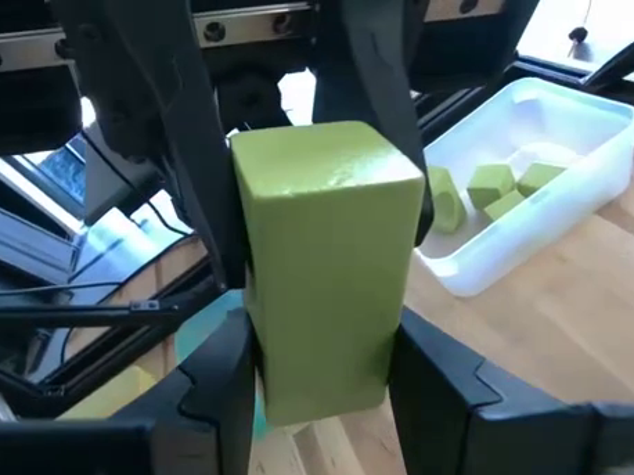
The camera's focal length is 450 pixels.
<question>If the yellow-green cube at (446,195) and the yellow-green block at (331,186) were packed in a box in reverse order from how the photo shows them, which side would the yellow-green block at (331,186) be on, left or right?</question>
<answer>right</answer>
<question>Scanning the picture left to right like English text, which would you reach first, the yellow-green cube at (446,195) or the yellow-green block at (331,186)?</question>
<answer>the yellow-green block</answer>
<question>If the camera faces along -z, as in OpenGL, which would have the smaller z coordinate, the yellow-green cube at (446,195) or the yellow-green block at (331,186)?</question>
<answer>the yellow-green cube</answer>
<question>Starting at the camera, which would the arm touch after the longer straight move, the yellow-green cube at (446,195) or the yellow-green block at (331,186)?</question>
<answer>the yellow-green cube</answer>
